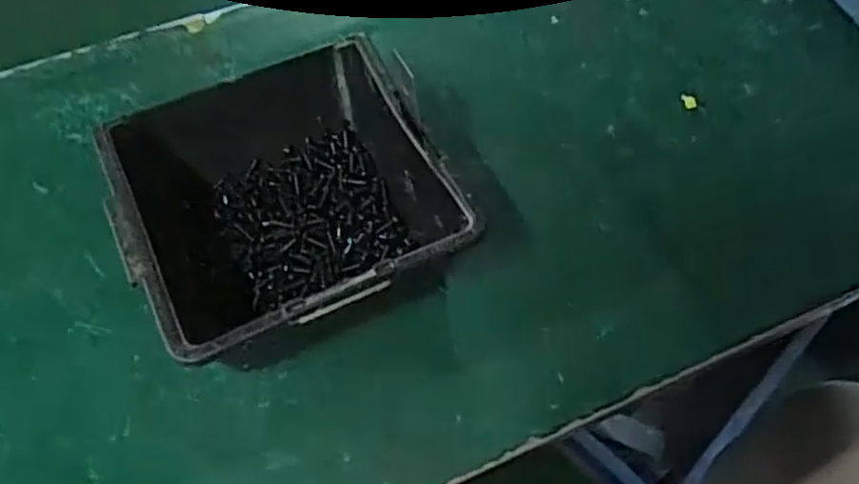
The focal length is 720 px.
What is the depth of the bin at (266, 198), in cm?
30.0
